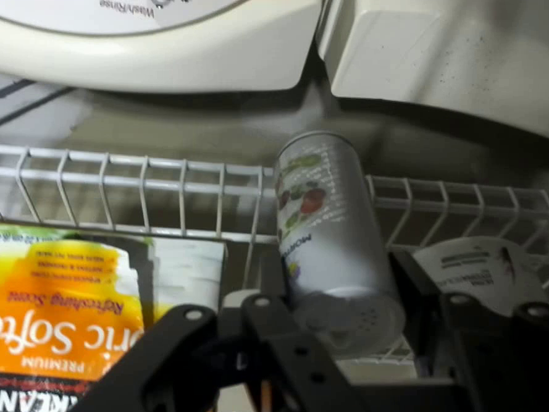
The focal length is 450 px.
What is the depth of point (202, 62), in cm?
41.4
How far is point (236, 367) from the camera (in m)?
0.120
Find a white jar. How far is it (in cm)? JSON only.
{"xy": [480, 272], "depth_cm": 29.6}
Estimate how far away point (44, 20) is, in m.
0.375
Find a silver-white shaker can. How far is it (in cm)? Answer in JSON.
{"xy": [326, 210], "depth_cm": 16.6}
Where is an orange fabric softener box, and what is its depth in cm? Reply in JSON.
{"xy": [30, 321], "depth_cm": 24.8}
